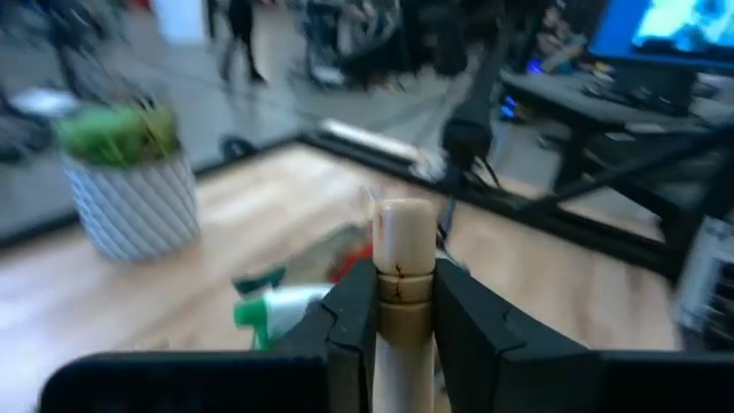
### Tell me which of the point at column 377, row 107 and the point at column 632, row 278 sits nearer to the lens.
the point at column 632, row 278

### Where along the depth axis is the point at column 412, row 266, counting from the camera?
9.6 centimeters

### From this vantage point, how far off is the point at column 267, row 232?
54.1 centimeters

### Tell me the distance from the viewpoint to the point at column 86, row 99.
314.2 centimeters

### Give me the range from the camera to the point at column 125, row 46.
469.6 centimeters

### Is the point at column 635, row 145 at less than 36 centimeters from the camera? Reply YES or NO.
NO

